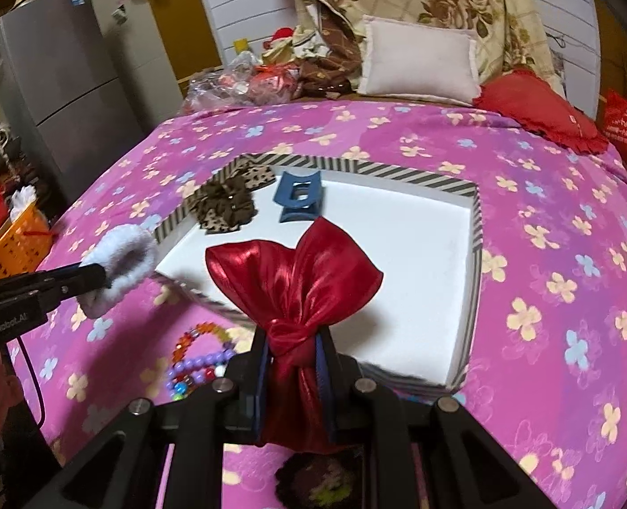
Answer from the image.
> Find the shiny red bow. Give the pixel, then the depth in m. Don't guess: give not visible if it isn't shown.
(297, 270), 0.12 meters
